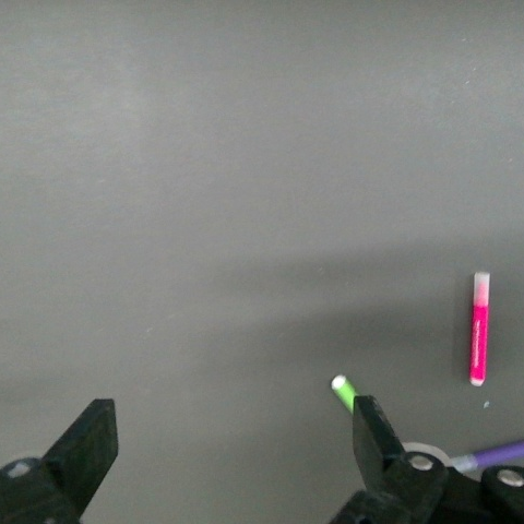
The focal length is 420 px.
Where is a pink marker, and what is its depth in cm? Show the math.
Position in the image: (481, 278)
Endpoints: (477, 385), (482, 272)
Size in pixels = √((482 − 477)² + (385 − 272)²) = 113 px
True size ≈ 13.5 cm
Depth = focal length × true size / size in pixels = 420 × 13.5 / 113 = 50.2 cm
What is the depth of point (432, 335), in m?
0.480
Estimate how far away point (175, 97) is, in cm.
39.7
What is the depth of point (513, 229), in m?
0.464
